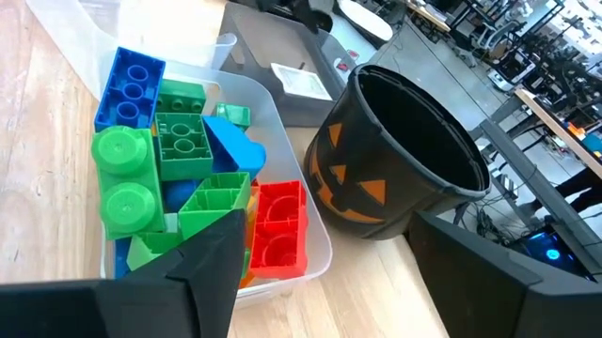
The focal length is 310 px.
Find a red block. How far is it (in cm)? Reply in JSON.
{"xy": [278, 257], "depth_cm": 18.5}
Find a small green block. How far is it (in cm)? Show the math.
Position in the image: (122, 144)
Edge pixels: (119, 126), (134, 233)
Size in pixels = √((134 - 119)² + (233 - 126)²) = 108 px
Physical size ≈ 6.1 cm
Depth = focal length × physical size / size in pixels = 310 × 6.1 / 108 = 17.5 cm
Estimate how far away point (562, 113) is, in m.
2.36
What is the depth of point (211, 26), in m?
0.47
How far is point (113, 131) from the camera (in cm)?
16.7
